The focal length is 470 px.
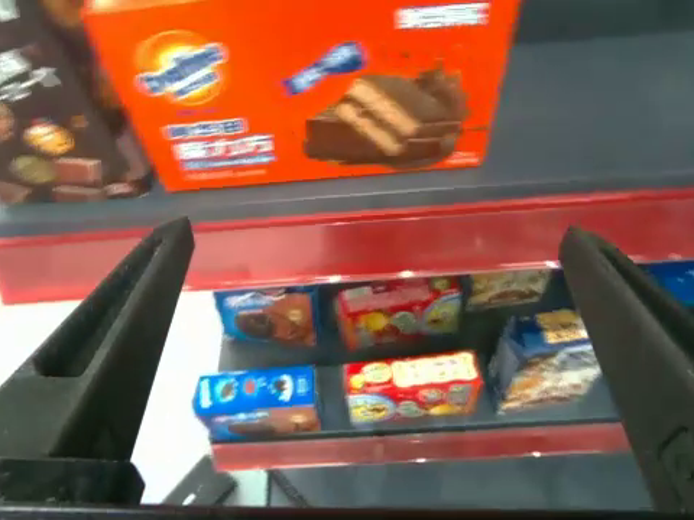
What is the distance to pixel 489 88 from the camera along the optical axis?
0.197 meters

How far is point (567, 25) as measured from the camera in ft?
0.960

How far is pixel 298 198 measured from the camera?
22.2 centimetres

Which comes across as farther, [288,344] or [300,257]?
[288,344]

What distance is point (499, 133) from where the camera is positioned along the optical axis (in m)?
0.241

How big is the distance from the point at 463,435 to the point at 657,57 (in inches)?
15.45

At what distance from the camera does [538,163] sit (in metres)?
0.227

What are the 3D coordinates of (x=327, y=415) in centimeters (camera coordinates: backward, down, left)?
(-52.4, 17.2, 2.1)

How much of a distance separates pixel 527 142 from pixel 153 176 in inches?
7.28

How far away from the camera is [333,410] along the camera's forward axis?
52.7 cm

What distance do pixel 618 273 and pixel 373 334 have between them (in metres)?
0.458

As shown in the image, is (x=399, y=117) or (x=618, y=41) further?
(x=618, y=41)

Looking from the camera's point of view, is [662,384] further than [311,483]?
No

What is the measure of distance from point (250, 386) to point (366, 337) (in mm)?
149

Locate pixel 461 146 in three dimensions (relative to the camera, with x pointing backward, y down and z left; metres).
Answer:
(-0.219, -0.052, -0.053)

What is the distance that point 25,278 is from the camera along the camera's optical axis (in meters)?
0.233

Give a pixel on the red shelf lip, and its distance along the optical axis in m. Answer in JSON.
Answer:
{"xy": [454, 239], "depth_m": 0.226}

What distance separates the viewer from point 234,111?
20.0 centimetres
